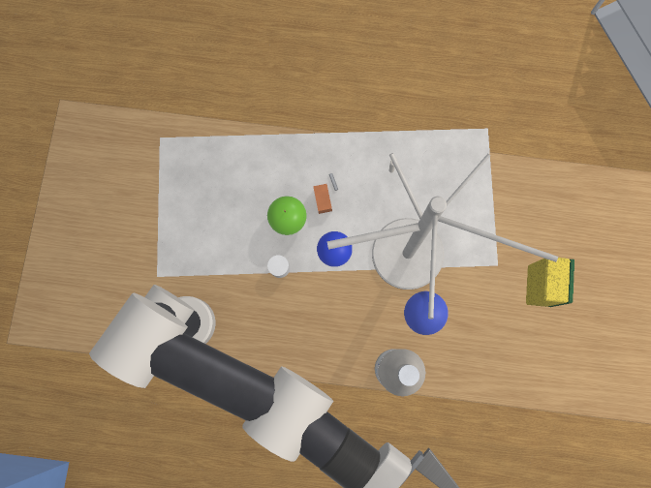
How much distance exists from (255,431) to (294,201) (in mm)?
542

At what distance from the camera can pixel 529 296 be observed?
34.30 inches

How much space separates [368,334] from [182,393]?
2.880 feet

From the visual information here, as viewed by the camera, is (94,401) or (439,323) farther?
(94,401)

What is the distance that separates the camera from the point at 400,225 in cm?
121.4

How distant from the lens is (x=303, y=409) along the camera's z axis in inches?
28.75

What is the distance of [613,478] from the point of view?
176.6 cm

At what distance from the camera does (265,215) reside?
4.076 ft

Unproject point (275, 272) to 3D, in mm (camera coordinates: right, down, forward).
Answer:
(-96, 55, 1189)

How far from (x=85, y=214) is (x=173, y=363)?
64.0 centimetres

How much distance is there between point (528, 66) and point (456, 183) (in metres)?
0.970

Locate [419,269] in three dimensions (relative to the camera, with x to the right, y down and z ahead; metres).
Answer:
(0.185, 0.050, 1.198)

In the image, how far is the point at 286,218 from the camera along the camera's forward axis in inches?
46.03

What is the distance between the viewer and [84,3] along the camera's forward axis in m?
2.085

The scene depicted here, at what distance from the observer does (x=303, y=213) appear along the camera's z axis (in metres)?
1.186

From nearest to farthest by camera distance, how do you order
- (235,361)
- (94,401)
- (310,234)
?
(235,361) < (310,234) < (94,401)

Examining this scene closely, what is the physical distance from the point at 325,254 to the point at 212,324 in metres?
0.339

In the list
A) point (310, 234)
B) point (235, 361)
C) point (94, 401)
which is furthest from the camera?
point (94, 401)

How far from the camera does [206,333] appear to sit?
1.172 m

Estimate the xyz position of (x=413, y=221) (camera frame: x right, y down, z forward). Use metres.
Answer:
(0.174, -0.045, 1.215)

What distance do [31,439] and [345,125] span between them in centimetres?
133.5
